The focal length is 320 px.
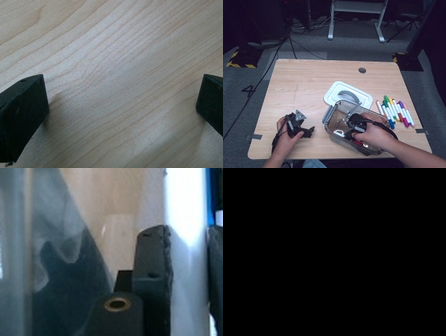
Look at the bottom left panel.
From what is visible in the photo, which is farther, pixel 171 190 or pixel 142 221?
pixel 142 221

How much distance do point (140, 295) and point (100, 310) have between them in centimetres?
1.2

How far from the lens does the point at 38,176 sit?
0.215 m

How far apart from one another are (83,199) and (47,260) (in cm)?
4.6

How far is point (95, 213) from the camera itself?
20.0 cm

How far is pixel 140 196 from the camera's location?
18.7 centimetres

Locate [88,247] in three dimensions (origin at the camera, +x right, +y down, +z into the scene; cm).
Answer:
(-1.4, -0.3, 20.2)

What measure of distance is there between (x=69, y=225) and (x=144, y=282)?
0.442 ft

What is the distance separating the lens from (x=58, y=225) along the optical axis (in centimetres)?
20.9

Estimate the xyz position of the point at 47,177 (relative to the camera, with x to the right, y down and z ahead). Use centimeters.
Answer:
(-4.1, -4.9, 21.3)

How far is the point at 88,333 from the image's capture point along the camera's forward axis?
0.217ft

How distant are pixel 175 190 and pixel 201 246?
23 millimetres

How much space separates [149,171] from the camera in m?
0.185

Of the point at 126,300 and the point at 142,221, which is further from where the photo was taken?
the point at 142,221

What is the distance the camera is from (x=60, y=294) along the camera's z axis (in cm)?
21.0

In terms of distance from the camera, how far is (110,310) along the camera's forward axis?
0.073 m

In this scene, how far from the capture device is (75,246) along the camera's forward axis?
206 millimetres

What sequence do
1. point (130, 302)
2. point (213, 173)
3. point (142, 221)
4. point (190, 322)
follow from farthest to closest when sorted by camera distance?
point (142, 221) → point (213, 173) → point (190, 322) → point (130, 302)

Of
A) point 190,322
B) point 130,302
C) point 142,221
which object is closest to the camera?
point 130,302

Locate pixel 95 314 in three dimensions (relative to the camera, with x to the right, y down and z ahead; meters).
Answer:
(-0.003, 0.014, 0.072)

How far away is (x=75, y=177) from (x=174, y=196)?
10.4cm

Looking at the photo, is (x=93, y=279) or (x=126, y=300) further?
(x=93, y=279)
